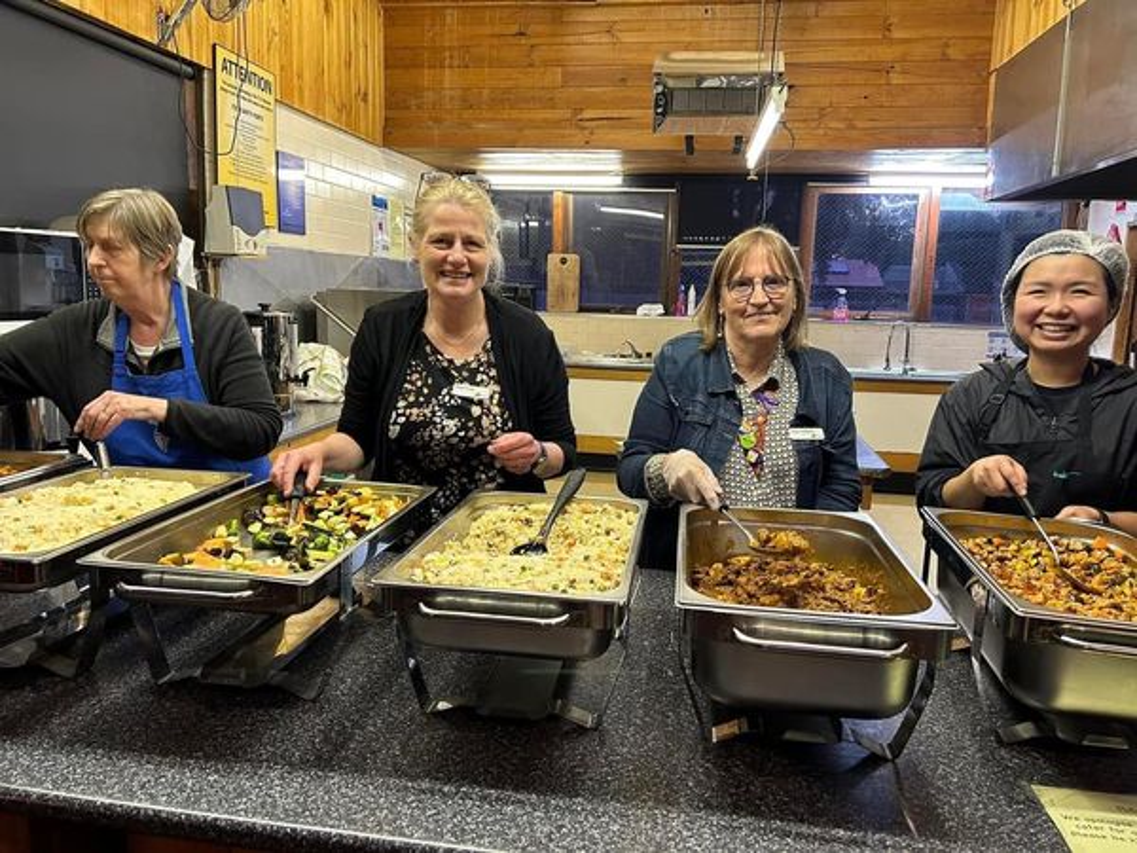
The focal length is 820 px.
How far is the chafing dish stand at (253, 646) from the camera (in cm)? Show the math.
Endpoints: (116, 594), (353, 587)
Real size: about 34.1 cm
Apparent size = sqrt((353 - 116)^2 + (594 - 587)^2) = 237 px
Depth = focal length * real size / apparent size = 820 * 34.1 / 237 = 118.0 cm
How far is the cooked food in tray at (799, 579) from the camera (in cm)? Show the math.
Endpoints: (691, 574), (883, 590)
Real size: about 27.7 cm
Apparent size = sqrt((883 - 691)^2 + (590 - 574)^2) = 193 px
Depth = focal length * real size / apparent size = 820 * 27.7 / 193 = 117.7 cm
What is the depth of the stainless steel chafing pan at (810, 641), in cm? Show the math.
Endpoints: (679, 625), (958, 625)
Real size: about 32.1 cm
Apparent size = 958 - 679 = 279 px
Depth = focal length * real size / apparent size = 820 * 32.1 / 279 = 94.3 cm
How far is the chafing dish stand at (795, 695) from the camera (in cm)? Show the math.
Endpoints: (681, 666), (932, 692)
Real size: about 33.0 cm
Apparent size = sqrt((932 - 681)^2 + (692 - 666)^2) = 252 px
Depth = focal length * real size / apparent size = 820 * 33.0 / 252 = 107.4 cm
